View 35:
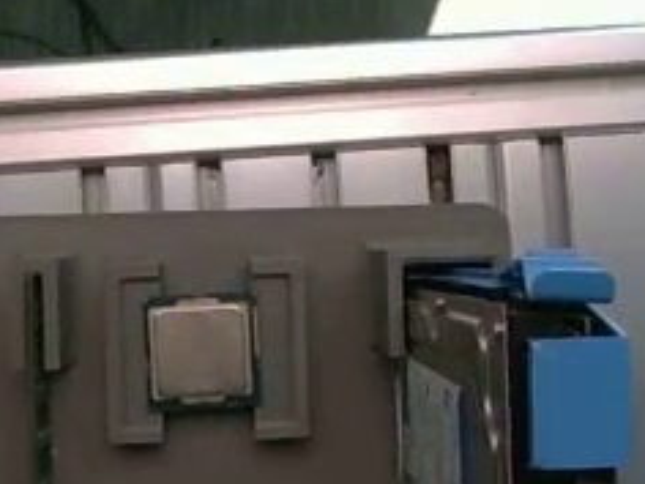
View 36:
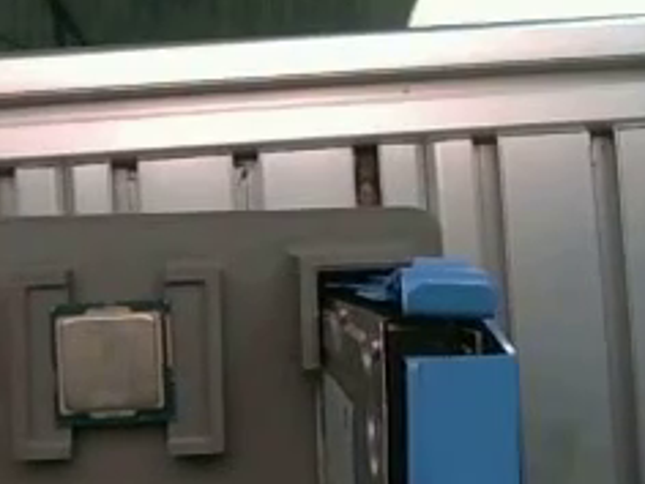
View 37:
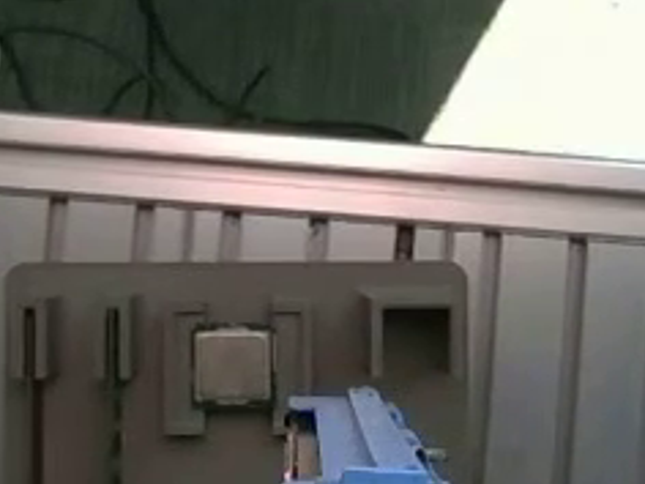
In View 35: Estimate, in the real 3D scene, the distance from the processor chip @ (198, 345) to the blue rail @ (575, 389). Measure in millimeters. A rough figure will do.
Close to 162mm.

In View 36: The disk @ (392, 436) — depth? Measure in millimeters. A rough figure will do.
About 201mm from the camera.

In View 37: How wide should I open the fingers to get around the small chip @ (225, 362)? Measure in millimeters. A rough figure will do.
Looks like 35mm.

